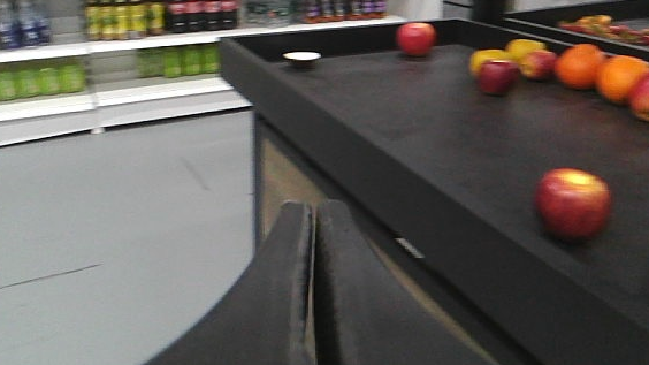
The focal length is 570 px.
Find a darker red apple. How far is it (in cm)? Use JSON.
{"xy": [572, 197], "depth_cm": 62.2}
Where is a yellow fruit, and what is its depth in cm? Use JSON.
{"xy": [482, 55], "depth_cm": 124.2}
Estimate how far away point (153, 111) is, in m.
2.961
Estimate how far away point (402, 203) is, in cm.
69.2
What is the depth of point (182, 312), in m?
1.570
